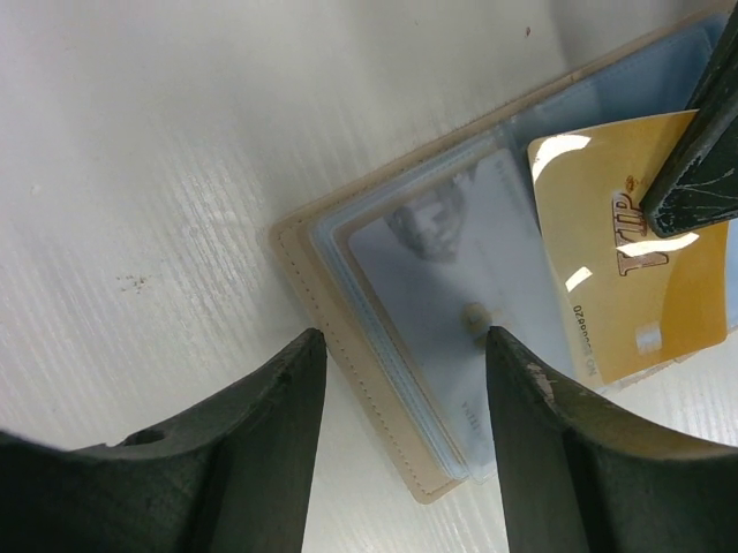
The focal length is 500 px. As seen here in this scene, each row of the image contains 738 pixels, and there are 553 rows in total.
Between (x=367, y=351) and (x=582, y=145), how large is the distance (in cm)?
8.4

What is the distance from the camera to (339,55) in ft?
0.458

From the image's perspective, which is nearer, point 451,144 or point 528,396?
point 528,396

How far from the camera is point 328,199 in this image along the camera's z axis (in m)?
0.147

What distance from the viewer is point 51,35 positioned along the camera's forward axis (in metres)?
0.134

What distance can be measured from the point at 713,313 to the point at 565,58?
0.305ft

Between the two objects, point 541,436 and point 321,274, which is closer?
point 541,436

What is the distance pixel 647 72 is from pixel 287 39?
0.342ft

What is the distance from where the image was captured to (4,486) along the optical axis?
37 mm

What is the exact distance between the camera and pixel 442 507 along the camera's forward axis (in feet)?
0.561

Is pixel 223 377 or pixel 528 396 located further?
pixel 223 377

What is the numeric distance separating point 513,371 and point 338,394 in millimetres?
69

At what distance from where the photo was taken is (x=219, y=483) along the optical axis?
0.066m

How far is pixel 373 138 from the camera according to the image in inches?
5.69

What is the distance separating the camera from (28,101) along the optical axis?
0.450 ft

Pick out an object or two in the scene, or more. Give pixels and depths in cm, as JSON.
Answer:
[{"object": "table", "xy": [88, 173], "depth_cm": 14.2}, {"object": "gold credit card", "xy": [630, 265], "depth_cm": 14.3}, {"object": "open card holder", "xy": [311, 270], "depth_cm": 14.9}]

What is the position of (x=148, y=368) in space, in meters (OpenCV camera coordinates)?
(-0.065, 0.027, 0.154)

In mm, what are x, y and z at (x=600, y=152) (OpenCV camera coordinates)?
(62, -33, 129)
